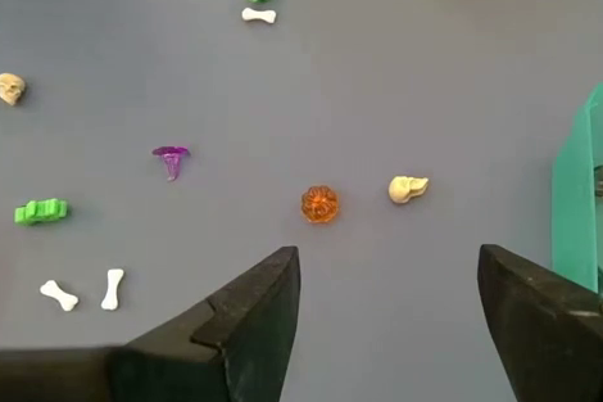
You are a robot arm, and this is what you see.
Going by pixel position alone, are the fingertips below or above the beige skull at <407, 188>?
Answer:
In the picture, the fingertips are below the beige skull at <407, 188>.
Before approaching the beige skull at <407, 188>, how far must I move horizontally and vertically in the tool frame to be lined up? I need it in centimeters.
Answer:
Shift 2.4 centimeters right and 2.6 centimeters down.
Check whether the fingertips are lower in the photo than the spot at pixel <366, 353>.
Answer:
No.
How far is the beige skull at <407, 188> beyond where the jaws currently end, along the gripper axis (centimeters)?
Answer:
Estimated 14.4 centimeters.
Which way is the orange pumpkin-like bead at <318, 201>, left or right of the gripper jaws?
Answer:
Hmm, left.
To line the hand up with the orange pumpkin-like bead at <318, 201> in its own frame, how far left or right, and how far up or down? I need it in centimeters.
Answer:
Move 3.0 centimeters left and 3.5 centimeters down.
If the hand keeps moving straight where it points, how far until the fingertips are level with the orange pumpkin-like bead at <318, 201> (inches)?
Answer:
5.7 inches in the pointing direction.
